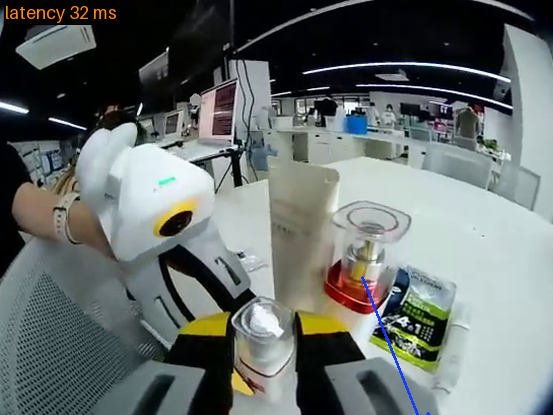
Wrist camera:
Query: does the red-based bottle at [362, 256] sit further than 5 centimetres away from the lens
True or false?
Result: True.
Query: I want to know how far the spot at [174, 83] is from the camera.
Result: 80.1 centimetres.
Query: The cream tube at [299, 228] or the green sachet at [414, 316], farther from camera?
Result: The green sachet.
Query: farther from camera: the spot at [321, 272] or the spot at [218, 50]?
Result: The spot at [218, 50].
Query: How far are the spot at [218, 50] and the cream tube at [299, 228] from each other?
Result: 58.3 centimetres.
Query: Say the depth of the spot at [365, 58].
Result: 378.4 centimetres.
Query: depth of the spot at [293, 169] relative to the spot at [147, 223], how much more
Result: 3.1 centimetres.
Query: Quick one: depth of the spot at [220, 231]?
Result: 43.3 centimetres.
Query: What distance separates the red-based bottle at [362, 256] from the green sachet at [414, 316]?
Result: 19.4 centimetres.
